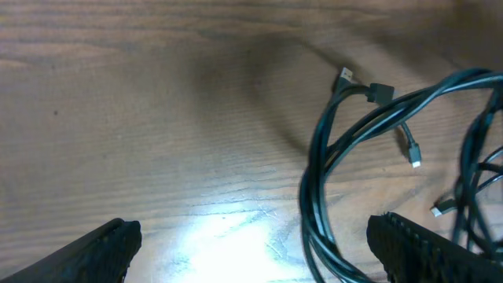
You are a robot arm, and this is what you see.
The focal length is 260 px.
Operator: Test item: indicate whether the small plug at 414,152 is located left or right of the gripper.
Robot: right
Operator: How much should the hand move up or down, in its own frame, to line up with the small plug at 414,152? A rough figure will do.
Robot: down by 6 centimeters
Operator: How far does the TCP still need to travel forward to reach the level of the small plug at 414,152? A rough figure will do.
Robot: 17 centimeters
